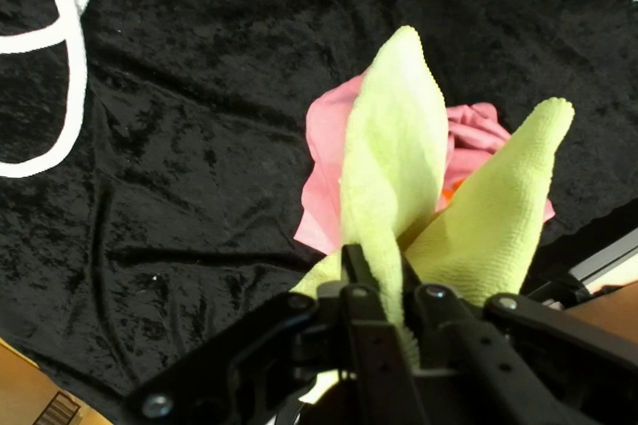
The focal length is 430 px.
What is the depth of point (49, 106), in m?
0.411
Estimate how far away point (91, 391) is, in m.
0.578
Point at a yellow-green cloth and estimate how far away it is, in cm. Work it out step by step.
Location: (469, 244)
Opposite edges: (342, 170), (536, 244)
Apparent size = sqrt((536 - 342)^2 + (244 - 170)^2) = 208 px
True size: about 7.4 cm
Depth = focal length * true size / apparent size = 430 * 7.4 / 208 = 15.3 cm
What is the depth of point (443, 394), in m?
0.089
